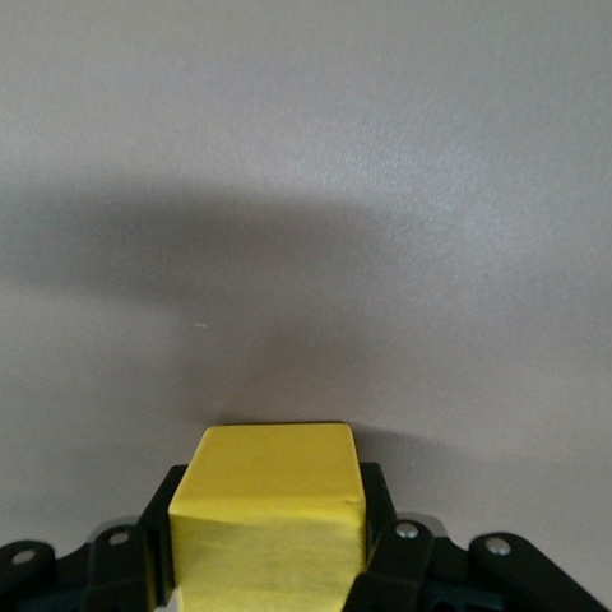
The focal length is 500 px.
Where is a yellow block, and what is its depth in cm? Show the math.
Position in the image: (267, 509)
Edge pixels: (170, 517), (364, 517)
Span in the image = 364 - 170 = 194 px
Physical span ≈ 4.7 cm
Distance from the camera = focal length · physical span / span in the image = 500 · 4.7 / 194 = 12.1 cm
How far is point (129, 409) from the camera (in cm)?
16.1
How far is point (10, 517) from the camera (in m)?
0.167
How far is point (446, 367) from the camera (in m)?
0.158
